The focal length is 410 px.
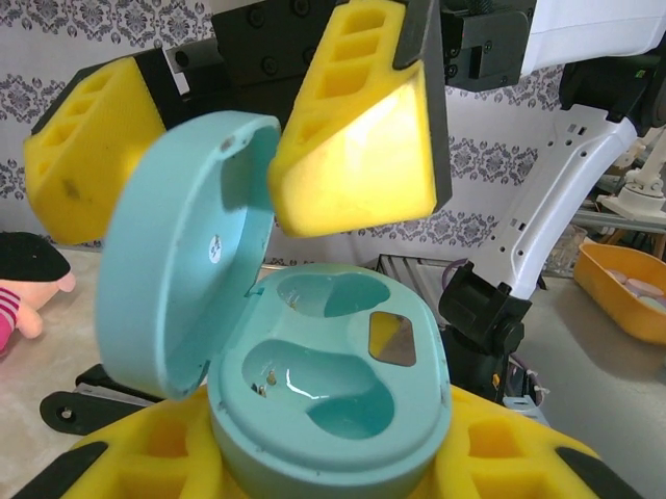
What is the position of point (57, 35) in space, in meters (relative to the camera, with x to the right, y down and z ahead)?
(-0.386, -0.313, 0.583)

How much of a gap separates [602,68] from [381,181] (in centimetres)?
40.4

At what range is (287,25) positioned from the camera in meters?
0.132

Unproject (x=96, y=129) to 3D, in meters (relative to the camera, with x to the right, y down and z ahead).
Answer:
(-0.066, -0.035, 0.116)

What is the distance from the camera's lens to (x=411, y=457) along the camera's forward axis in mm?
56

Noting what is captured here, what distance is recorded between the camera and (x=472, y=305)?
43.6 cm

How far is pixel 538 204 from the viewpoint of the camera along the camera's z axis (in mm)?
402

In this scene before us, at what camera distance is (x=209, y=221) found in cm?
7.8

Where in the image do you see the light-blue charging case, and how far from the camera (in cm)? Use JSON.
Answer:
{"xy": [333, 395], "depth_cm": 6.8}

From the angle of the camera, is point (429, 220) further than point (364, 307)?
Yes

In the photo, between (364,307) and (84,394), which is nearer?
(364,307)

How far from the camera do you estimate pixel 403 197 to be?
0.288 feet

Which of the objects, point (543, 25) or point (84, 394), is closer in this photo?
point (543, 25)

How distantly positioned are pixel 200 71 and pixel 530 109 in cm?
66.6

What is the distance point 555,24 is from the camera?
10.48 inches

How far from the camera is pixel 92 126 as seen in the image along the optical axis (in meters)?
0.115

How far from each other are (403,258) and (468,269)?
337 millimetres

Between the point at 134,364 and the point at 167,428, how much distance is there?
2.1 cm
